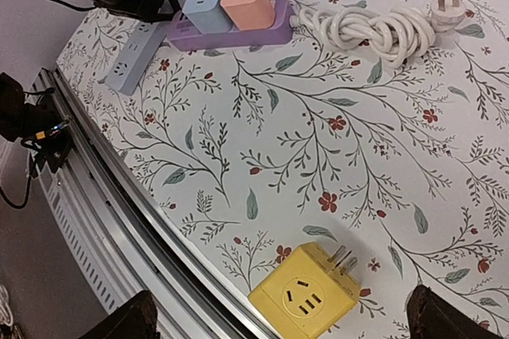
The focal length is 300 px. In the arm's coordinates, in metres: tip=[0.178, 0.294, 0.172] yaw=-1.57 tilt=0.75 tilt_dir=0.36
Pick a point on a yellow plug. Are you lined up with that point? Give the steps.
Yellow plug: at (310, 290)
Spot straight below the gripper: (334, 268)
Offset right in the picture ≈ -0.014 m
Offset up in the picture ≈ -0.014 m
Picture right, in the arm's axes = (cos(yaw), sin(yaw)) = (cos(-1.57), sin(-1.57)) = (0.001, -1.000)
Picture up, in the arm's axes = (-sin(yaw), cos(yaw)) = (1.000, 0.001)
Move = offset right · picture right + offset up · picture up = -0.014 · (0.001, -1.000) + (-0.014) · (1.000, 0.001) = (-0.014, 0.014) m
New position = tip + move = (0.178, 0.294) + (-0.014, 0.014) = (0.164, 0.308) m
Distance to move = √((-0.014)² + 0.014²) = 0.01980 m
Lined up (within 0.02 m)? 0.01980 < 0.02, so yes
